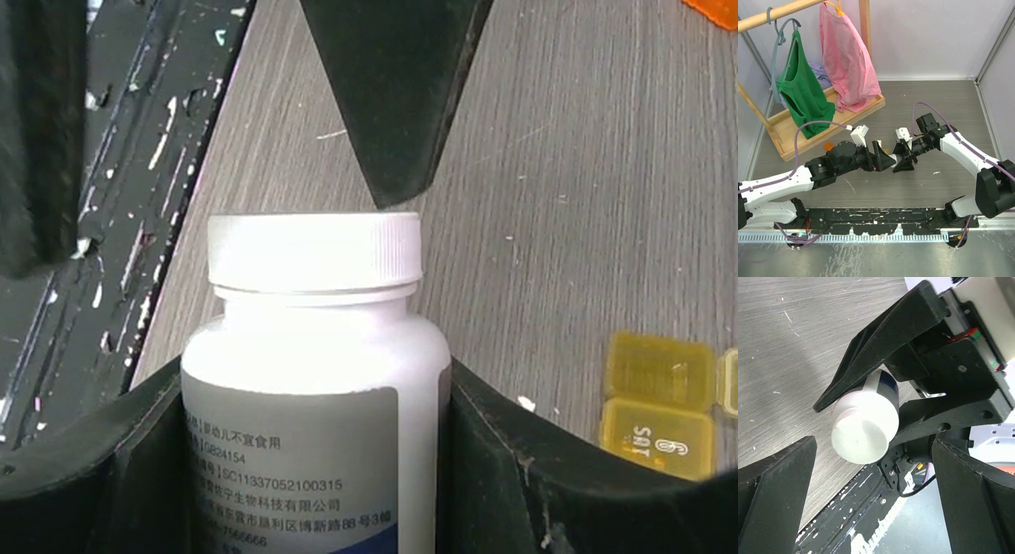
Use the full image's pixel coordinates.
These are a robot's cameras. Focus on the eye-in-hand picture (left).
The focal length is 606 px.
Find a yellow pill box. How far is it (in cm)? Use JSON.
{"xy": [667, 407], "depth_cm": 24.0}
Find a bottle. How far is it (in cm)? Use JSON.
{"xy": [313, 424], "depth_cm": 9.1}
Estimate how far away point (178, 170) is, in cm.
34.5
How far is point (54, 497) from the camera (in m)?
0.064
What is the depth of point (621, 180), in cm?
29.8
